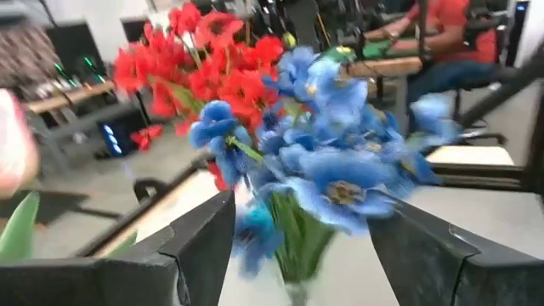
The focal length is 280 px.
Question: Is it more than 200 millimetres from the camera to the blossoms at (331, 161)?
Answer: nope

Question: depth from camera for the point at (518, 121)
Report lengths in millimeters.
Answer: 2368

Question: what is distance between the blossoms at (331, 161) and the point at (401, 72)
Report lengths in millimeters.
Answer: 1741

Question: 500 millimetres — is the point at (143, 76) closer than that to the camera?
Answer: yep

Question: Can you tell me whether the point at (46, 178) or the point at (434, 224) is closer to the camera?
Answer: point at (434, 224)

Question: How much is the distance from the point at (434, 224) to the point at (479, 84), in millimeters?
Answer: 2192

Question: What's the 3D distance the point at (518, 121) to the point at (204, 239), in millimeters?
Answer: 3150

Question: What distance is the point at (479, 84) from the camera at, in millimeters?
Answer: 1776

